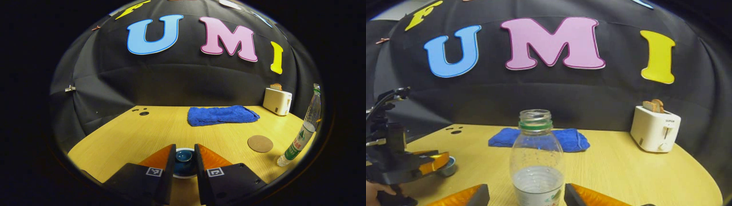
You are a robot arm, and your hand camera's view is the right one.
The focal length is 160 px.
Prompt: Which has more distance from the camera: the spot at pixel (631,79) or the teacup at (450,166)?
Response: spot at pixel (631,79)

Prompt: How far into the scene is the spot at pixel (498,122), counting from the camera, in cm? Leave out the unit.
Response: 68.6

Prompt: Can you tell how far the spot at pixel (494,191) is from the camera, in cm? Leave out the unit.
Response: 24.5

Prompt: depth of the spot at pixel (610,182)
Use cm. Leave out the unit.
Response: 28.4

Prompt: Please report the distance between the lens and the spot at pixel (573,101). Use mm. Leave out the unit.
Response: 613

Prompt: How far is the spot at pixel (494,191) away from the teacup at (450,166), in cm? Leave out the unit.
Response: 13.6

